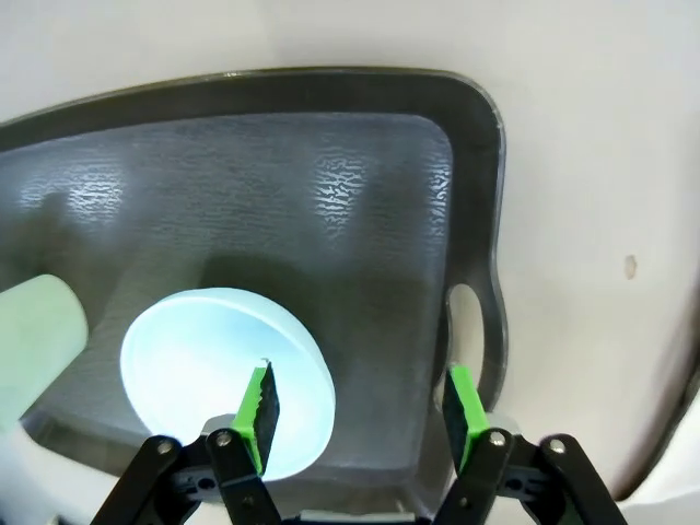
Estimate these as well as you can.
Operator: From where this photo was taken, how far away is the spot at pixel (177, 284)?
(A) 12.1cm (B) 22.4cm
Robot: B
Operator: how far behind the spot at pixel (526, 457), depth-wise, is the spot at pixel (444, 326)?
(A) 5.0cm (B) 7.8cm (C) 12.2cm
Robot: C
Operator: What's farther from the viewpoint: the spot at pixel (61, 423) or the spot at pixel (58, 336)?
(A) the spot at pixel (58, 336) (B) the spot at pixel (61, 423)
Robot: B
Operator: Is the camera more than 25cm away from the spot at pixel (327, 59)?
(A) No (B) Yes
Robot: A
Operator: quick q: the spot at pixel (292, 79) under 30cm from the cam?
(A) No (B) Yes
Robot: B
